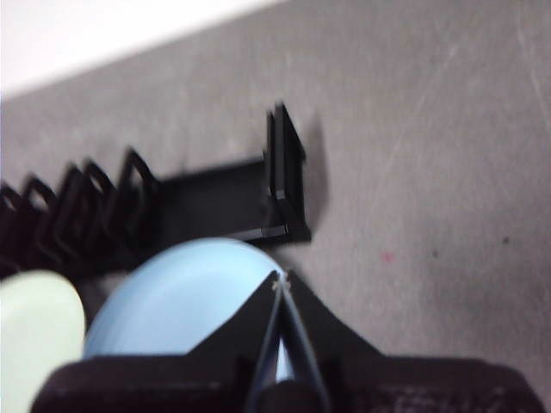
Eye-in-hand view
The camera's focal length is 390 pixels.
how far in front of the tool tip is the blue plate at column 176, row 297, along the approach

Approximately 19 cm

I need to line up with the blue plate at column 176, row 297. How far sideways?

10 cm to the left

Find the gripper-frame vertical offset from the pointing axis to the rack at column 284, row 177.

2 cm down

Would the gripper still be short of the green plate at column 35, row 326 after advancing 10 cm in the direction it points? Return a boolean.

True

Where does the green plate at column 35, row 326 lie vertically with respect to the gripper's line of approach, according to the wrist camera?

20 cm down

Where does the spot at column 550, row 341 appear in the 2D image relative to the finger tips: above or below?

Below

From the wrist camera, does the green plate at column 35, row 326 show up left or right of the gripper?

Left

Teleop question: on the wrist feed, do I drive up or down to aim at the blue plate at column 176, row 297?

Down

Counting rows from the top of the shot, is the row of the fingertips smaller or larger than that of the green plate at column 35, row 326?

Smaller

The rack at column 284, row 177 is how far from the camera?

Approximately 32 cm

